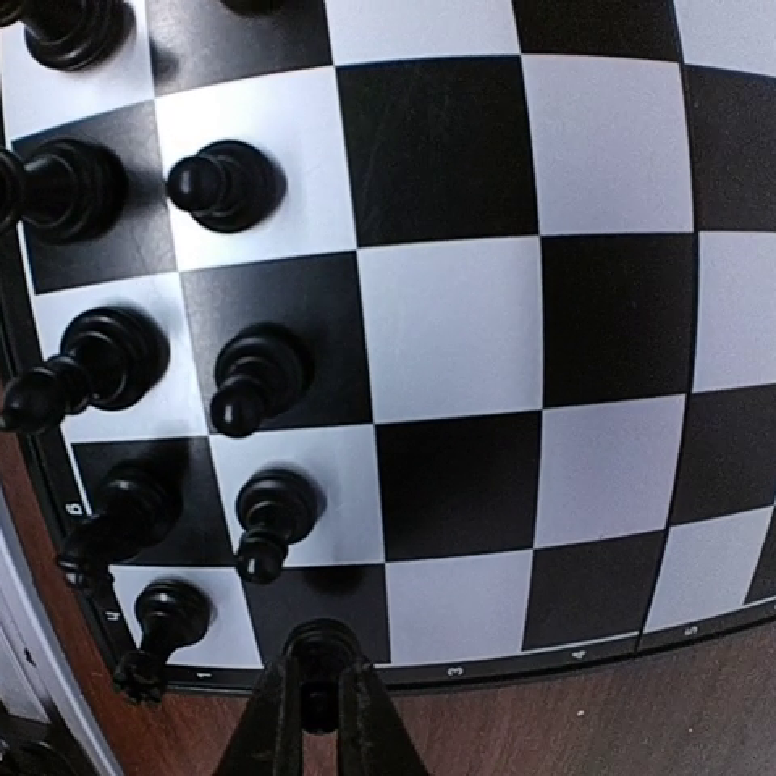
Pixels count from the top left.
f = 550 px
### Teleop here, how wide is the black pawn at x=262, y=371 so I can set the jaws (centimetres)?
approximately 1.5 cm

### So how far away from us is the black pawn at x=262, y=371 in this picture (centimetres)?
approximately 9.0 cm

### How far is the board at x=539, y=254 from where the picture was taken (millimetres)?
approximately 87 mm

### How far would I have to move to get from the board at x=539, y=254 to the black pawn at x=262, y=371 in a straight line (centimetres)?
approximately 5.1 cm

